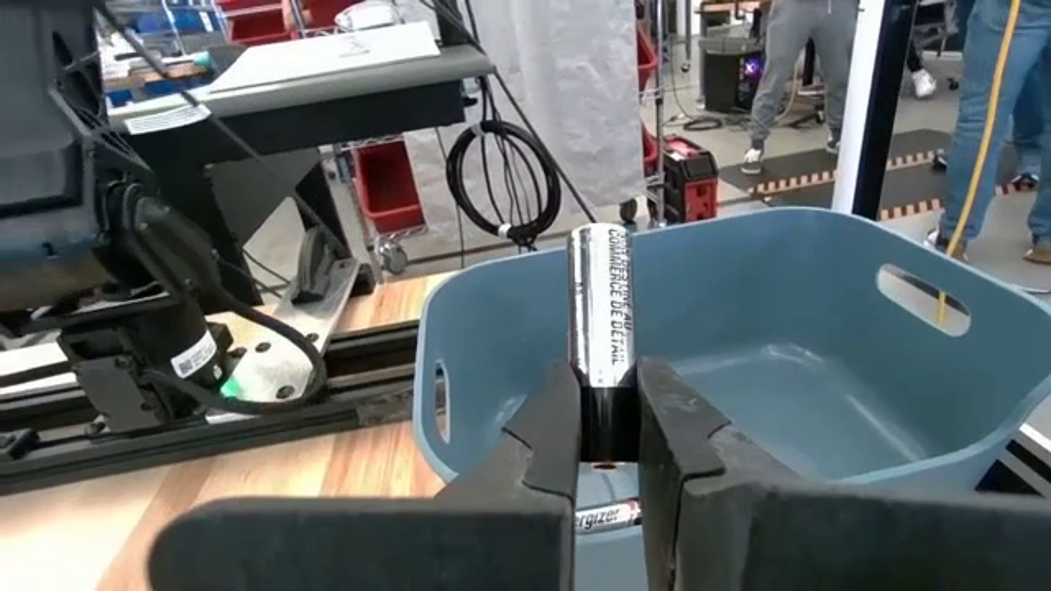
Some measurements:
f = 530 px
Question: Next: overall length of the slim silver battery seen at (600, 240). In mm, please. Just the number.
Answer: 49

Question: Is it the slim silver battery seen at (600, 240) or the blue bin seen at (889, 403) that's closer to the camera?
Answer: slim silver battery

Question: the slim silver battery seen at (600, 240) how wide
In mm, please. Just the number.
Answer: 13

